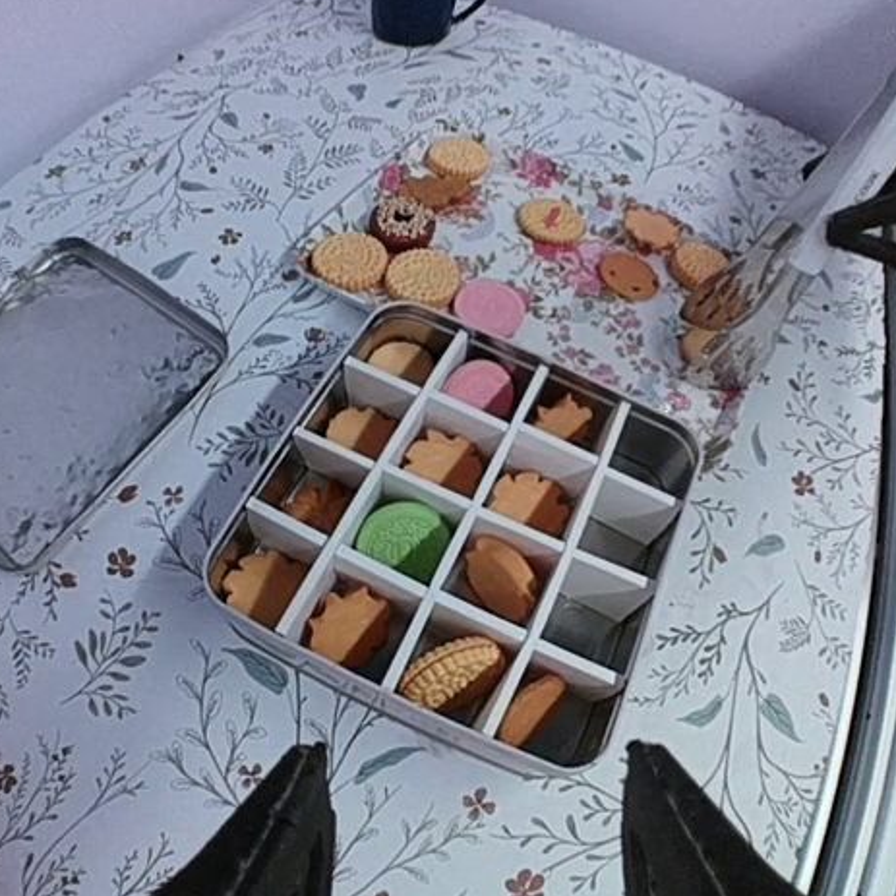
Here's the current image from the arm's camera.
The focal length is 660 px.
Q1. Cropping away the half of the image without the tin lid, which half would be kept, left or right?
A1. left

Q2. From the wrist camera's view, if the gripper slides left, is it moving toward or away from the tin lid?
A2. toward

